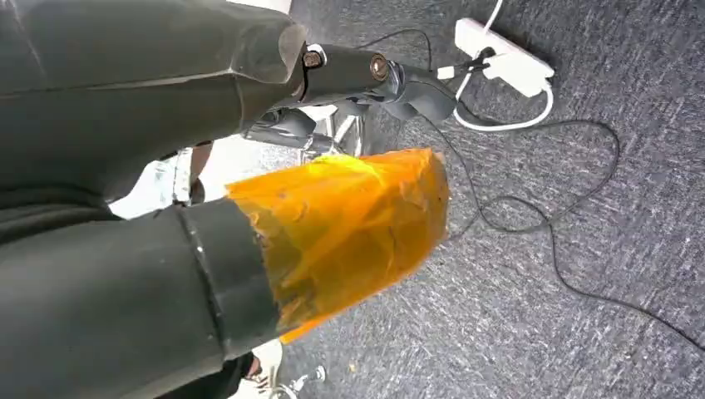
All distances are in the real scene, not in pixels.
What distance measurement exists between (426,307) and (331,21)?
0.963m

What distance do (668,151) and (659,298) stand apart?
0.614ft

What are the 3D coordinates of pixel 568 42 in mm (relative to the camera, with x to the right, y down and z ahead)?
(330, -250, 554)

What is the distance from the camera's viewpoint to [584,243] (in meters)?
0.521

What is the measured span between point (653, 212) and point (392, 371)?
598 millimetres

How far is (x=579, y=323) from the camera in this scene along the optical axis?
516mm

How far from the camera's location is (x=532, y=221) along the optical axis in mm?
585

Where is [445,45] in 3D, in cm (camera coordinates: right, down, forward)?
(18.7, -33.7, 76.3)

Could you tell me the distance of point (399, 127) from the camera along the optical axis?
86.6 centimetres

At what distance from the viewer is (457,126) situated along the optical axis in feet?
2.376

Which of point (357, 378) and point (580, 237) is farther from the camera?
point (357, 378)

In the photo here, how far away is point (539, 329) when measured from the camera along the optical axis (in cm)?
56.1

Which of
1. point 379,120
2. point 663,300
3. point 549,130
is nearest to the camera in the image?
point 663,300

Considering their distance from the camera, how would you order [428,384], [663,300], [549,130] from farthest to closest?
[428,384], [549,130], [663,300]

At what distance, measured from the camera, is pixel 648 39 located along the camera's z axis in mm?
471

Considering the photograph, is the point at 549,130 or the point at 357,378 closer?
the point at 549,130

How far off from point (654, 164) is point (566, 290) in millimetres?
211

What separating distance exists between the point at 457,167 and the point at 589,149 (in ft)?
0.790

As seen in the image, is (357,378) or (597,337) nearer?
(597,337)

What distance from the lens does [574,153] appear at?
539 mm

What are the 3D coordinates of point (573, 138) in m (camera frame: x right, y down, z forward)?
(0.329, -0.097, 0.542)

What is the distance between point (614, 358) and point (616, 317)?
0.179 feet

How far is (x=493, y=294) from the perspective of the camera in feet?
2.077
